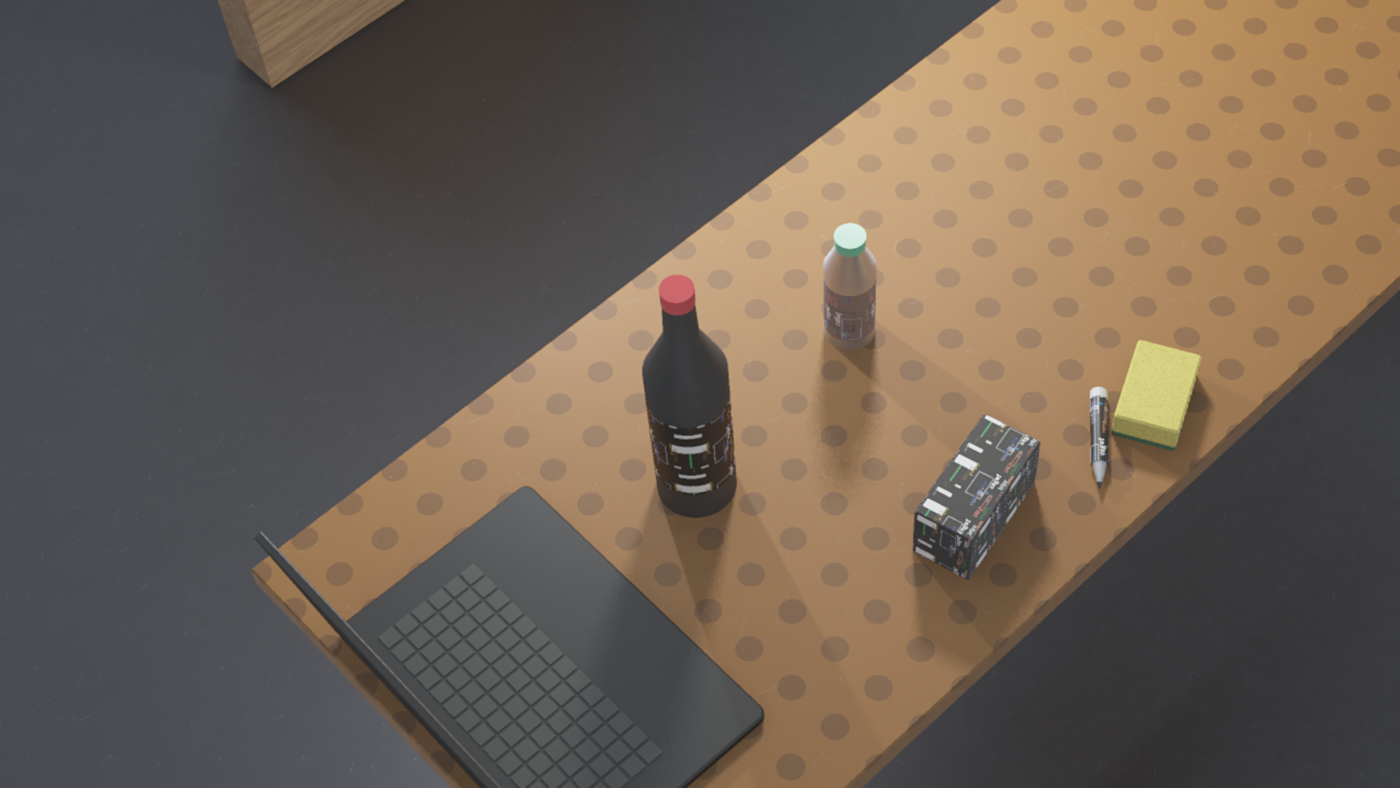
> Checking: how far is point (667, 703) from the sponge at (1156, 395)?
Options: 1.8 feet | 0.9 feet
1.8 feet
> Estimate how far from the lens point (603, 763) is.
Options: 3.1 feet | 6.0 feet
6.0 feet
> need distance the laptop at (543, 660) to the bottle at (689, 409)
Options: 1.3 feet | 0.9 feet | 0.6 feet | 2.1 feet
0.9 feet
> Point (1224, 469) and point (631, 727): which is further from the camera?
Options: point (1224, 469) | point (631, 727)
point (1224, 469)
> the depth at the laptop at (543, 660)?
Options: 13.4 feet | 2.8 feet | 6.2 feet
6.2 feet
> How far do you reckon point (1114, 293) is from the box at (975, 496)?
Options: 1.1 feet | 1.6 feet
1.1 feet
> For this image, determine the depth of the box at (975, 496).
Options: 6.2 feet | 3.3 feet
6.2 feet
